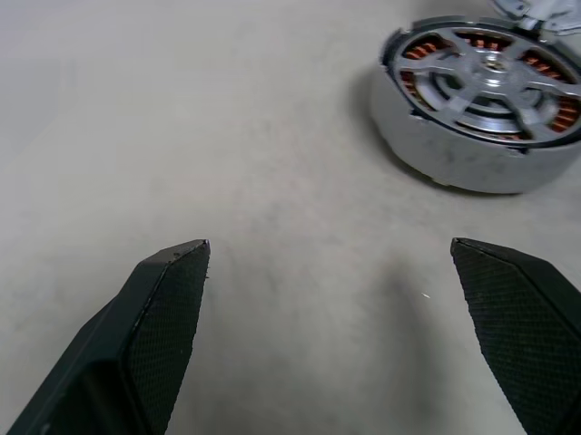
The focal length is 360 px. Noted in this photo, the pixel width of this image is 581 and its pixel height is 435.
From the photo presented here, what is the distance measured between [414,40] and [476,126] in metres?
0.059

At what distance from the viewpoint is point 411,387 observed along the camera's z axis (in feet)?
0.353

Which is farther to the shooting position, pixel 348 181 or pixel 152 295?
pixel 348 181

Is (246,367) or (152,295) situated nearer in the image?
(152,295)

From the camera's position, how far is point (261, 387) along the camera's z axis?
108 mm

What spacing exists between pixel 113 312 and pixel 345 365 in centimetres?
7.6

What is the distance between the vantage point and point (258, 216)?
0.147 metres

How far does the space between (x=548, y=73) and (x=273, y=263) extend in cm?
14.7

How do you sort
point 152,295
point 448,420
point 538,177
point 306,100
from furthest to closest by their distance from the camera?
1. point 306,100
2. point 538,177
3. point 448,420
4. point 152,295

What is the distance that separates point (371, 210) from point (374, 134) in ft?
0.152

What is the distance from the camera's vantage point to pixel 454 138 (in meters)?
0.132

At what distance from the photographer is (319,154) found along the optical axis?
0.168 meters

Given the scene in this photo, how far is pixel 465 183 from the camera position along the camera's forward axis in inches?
5.64

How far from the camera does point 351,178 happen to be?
0.159m

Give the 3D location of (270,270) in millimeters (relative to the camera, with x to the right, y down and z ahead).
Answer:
(-7, 19, 132)

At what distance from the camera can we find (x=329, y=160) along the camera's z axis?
0.543 ft

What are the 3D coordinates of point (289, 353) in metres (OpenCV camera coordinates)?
(0.000, 0.043, 0.114)

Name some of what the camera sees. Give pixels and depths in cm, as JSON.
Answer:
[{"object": "rotor", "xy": [491, 83], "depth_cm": 14.6}]
